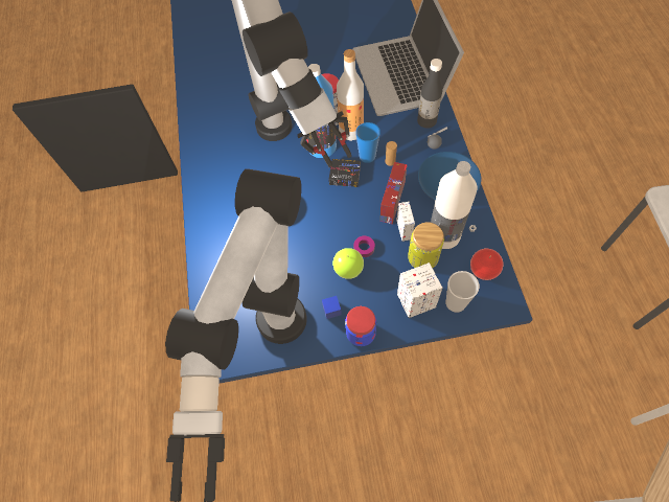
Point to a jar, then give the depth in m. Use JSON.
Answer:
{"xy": [425, 245], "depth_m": 1.300}

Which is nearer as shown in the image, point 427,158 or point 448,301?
point 448,301

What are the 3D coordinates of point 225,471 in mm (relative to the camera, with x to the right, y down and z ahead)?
(-428, 861, 2076)

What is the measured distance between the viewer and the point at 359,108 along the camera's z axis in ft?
4.932

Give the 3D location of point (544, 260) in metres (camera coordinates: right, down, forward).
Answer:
(0.960, 0.045, 2.430)

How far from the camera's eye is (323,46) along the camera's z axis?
1.807m

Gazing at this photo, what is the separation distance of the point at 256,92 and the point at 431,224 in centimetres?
61.7

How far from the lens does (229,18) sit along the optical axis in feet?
6.211

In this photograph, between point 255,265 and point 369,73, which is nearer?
point 255,265

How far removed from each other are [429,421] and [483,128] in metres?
1.547

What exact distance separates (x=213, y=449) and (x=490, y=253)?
2.645 ft

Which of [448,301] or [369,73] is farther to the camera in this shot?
[369,73]

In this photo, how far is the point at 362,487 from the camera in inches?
79.79

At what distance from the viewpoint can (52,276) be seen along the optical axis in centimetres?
250.4

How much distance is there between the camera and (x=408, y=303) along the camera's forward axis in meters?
1.296

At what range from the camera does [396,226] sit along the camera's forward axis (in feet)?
4.826

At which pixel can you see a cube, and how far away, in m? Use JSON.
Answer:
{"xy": [331, 306], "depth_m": 1.328}

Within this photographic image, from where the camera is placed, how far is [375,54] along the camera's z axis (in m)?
1.761

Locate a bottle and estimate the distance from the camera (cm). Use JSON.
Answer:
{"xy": [454, 203], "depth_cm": 123.3}

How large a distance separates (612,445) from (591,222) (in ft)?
3.304
